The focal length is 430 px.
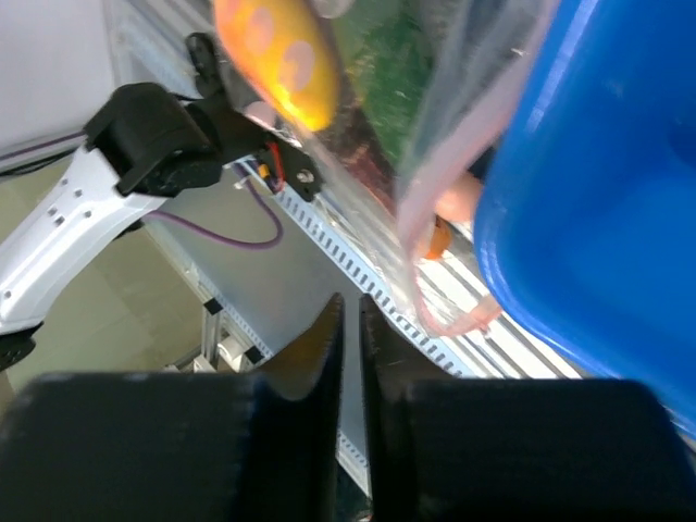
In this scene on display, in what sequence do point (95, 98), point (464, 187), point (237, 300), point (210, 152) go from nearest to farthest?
point (464, 187), point (210, 152), point (95, 98), point (237, 300)

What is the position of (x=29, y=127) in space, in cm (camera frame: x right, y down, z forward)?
(-46.1, -18.0, 59.9)

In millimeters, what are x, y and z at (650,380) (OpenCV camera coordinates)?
(111, 47, 153)

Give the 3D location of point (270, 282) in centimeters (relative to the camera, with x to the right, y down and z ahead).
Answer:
(-12.1, 4.0, 62.6)

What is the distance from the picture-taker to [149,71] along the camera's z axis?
22.27 inches

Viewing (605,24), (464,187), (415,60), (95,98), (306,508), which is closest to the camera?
(306,508)

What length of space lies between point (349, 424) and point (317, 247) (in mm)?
330

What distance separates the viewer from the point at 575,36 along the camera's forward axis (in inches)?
4.99

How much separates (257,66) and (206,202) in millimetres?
420

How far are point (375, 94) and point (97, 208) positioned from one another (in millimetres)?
255

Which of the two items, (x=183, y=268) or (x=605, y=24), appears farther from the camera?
(x=183, y=268)

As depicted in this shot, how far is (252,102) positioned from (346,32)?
0.651 ft

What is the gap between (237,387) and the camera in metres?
0.035

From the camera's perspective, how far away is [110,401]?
0.032 m

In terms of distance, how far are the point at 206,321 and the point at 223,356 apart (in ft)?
0.429

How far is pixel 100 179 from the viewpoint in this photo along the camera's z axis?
1.101 feet

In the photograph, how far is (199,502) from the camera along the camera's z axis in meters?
0.028

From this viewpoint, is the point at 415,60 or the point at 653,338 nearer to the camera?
the point at 653,338

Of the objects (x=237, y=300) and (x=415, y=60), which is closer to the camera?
(x=415, y=60)

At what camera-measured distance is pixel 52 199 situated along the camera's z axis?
1.142ft

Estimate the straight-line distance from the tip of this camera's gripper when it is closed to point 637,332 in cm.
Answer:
11.4

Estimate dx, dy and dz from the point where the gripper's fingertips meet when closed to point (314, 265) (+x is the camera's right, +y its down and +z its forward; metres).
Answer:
(-0.044, -0.004, 0.370)

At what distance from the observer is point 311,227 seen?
478mm

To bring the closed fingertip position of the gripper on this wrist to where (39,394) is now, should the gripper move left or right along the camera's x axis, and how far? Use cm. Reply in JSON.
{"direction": "left", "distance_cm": 2.3}

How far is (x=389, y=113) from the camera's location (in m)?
0.221

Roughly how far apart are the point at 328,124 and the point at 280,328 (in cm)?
48.0

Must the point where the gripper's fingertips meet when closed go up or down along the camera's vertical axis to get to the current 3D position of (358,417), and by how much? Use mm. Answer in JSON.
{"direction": "down", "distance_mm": 228}
